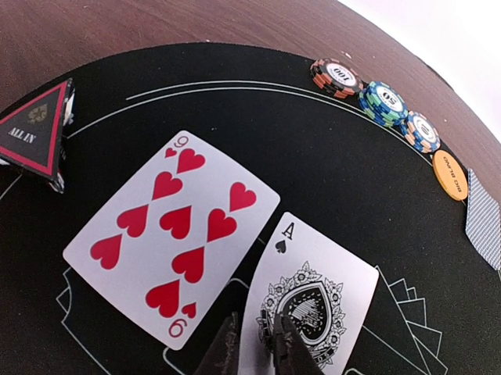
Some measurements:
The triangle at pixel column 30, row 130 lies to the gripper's left.
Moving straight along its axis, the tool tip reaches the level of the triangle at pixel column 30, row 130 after four centimetres.
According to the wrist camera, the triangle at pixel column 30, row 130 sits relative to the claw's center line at seven centimetres up.
